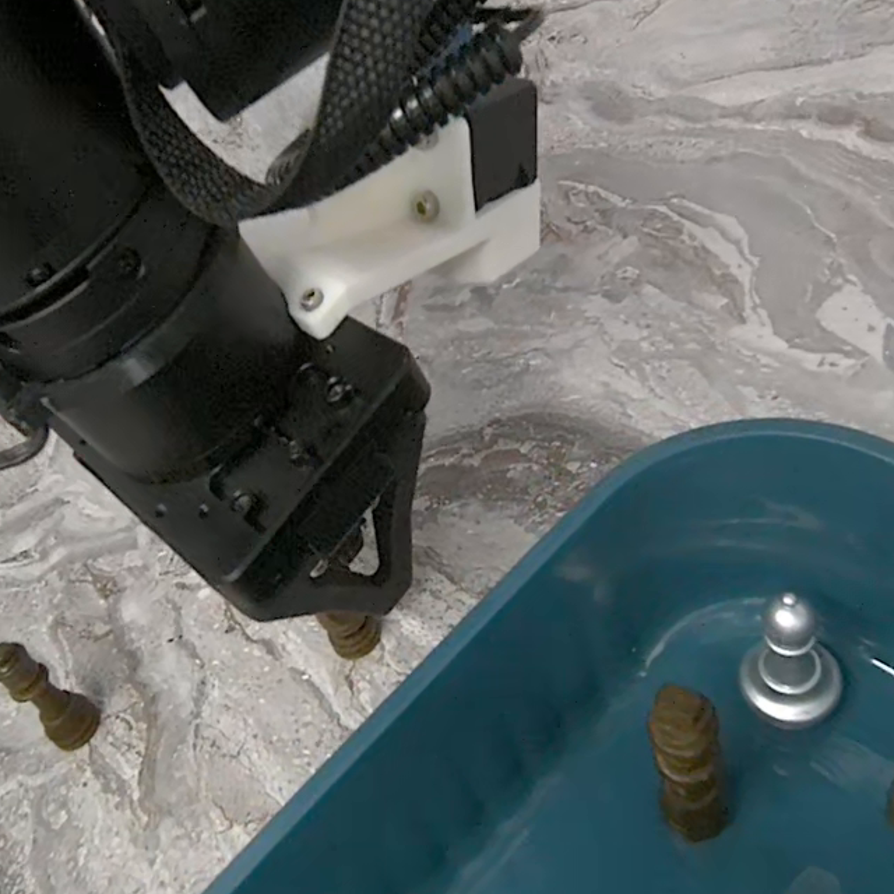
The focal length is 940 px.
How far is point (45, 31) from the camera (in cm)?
15.4
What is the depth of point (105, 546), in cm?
37.8
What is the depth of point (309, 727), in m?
0.30
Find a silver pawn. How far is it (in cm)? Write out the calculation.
Position in the image: (789, 675)
Endpoints: (772, 721), (819, 621)
Apparent size = √((819 − 772)² + (721 − 621)²) = 110 px
Real size ≈ 3.0 cm
Depth = focal length × real size / apparent size = 940 × 3.0 / 110 = 25.6 cm
